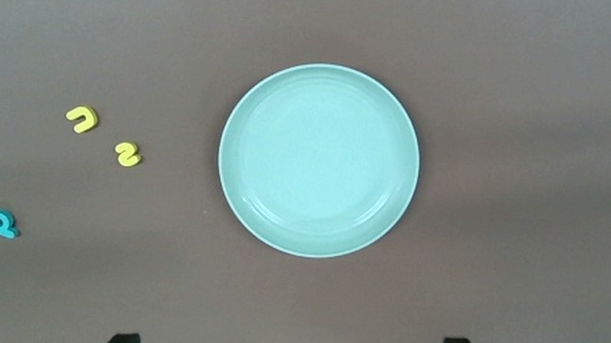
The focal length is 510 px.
> Grasp planning: width of the blue plate at <320, 160>? I need it in cm. Just the number.
19.8
